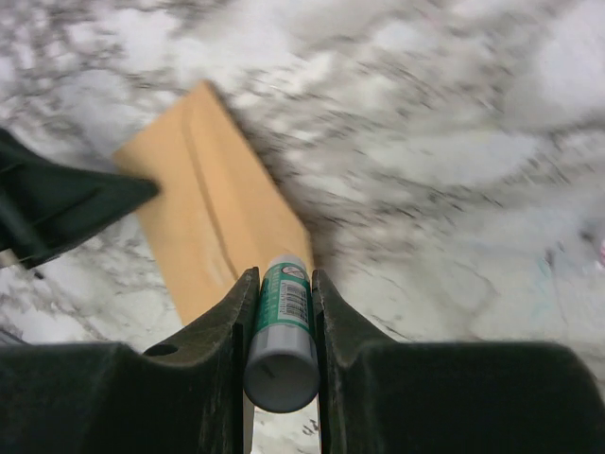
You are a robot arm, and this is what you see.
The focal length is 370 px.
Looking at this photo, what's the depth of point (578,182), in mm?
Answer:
Depth: 151 mm.
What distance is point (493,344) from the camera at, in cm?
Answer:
About 3.4 cm from the camera.
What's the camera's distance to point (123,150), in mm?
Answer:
Roughly 290 mm.
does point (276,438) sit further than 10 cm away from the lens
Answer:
yes
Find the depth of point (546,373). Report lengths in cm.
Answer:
Approximately 3.2 cm.
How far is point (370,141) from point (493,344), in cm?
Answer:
Straight line: 16.7 cm.
